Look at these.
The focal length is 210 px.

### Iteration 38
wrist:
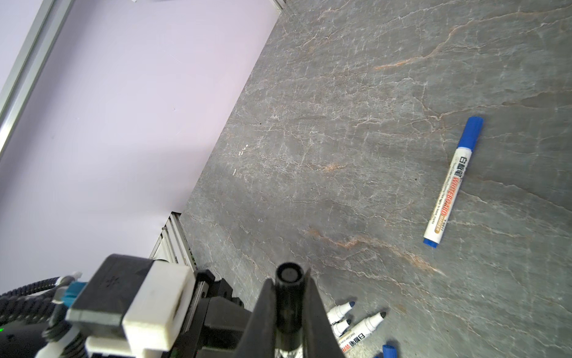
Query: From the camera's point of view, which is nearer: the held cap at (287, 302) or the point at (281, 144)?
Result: That would be the held cap at (287, 302).
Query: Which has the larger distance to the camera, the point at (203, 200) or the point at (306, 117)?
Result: Looks like the point at (203, 200).
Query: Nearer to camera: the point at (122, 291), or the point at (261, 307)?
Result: The point at (261, 307), I think.

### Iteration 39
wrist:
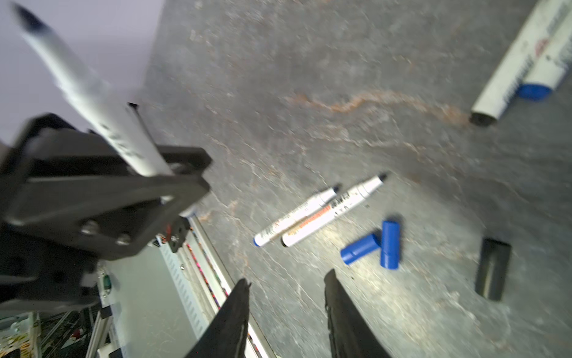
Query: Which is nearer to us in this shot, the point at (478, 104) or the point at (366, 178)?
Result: It's the point at (478, 104).

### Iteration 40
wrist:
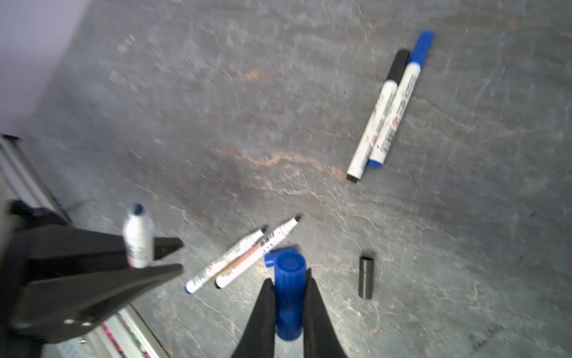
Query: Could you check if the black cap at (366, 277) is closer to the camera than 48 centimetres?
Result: Yep.
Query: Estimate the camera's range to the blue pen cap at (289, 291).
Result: It's 8.2 centimetres away.
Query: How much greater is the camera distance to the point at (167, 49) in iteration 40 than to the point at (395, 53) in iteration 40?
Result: By about 10.3 centimetres.
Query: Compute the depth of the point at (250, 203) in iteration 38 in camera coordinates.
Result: Around 44.0 centimetres.
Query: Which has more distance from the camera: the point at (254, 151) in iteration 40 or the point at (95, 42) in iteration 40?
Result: The point at (95, 42) in iteration 40, by depth.
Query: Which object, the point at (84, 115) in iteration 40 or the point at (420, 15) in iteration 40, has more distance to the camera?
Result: The point at (84, 115) in iteration 40 is more distant.
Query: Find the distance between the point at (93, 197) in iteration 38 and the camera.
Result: About 54.8 centimetres from the camera.
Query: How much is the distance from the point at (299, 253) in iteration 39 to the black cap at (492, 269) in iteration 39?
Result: Close to 15.4 centimetres.
